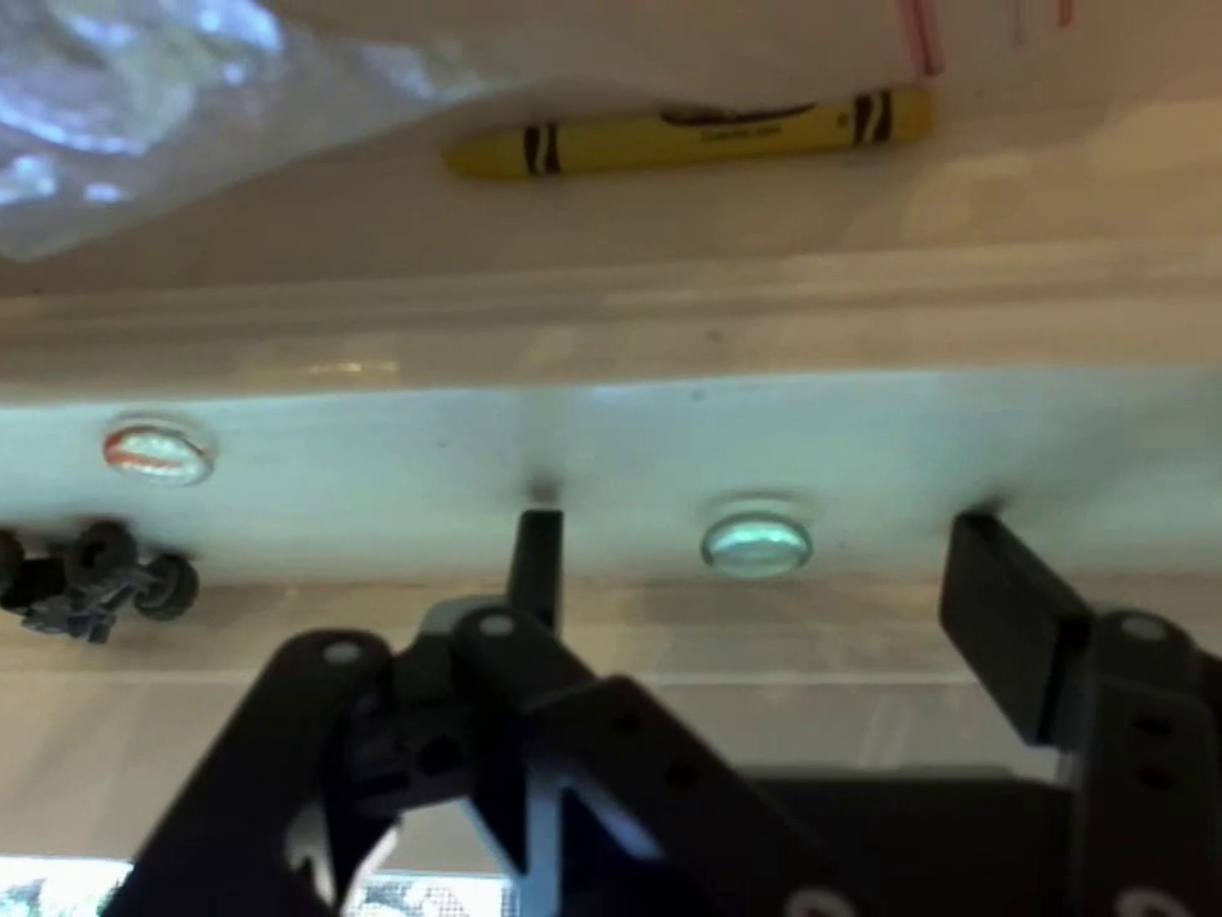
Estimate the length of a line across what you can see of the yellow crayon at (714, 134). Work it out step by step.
Real size ≈ 9.1 cm
Edge pixels: (445, 162), (935, 112)
Apparent size = √((935 - 445)² + (162 - 112)²) = 493 px
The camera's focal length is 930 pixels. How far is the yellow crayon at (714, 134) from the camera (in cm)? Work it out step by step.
Depth = focal length · real size / apparent size = 930 · 9.1 / 493 = 17.2 cm
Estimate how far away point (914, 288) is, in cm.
12.6
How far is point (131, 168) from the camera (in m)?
0.089
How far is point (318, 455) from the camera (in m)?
0.146
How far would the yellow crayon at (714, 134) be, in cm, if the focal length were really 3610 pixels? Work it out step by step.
Depth = focal length · real size / apparent size = 3610 · 9.1 / 493 = 66.6 cm
